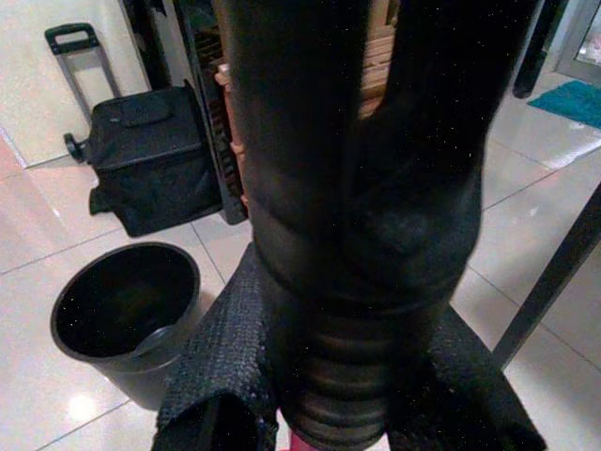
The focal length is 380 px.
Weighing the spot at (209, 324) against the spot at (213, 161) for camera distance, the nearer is the spot at (209, 324).
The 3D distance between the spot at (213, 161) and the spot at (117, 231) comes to 16.6 inches.
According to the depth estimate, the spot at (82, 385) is 32.7 inches from the camera.
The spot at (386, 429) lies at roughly 2.8 inches from the camera.
